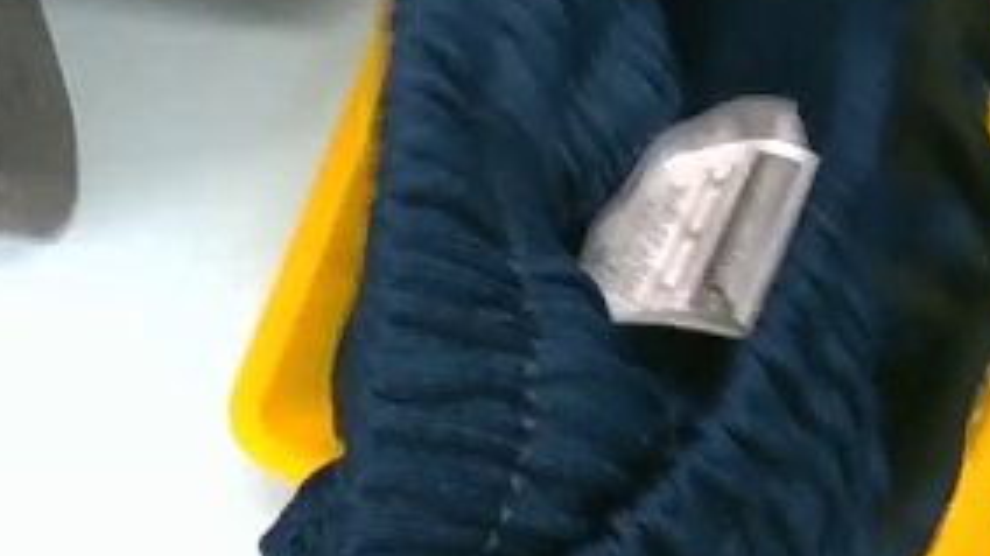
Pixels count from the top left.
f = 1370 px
* **the white label breadth (centimeters):** 1.8
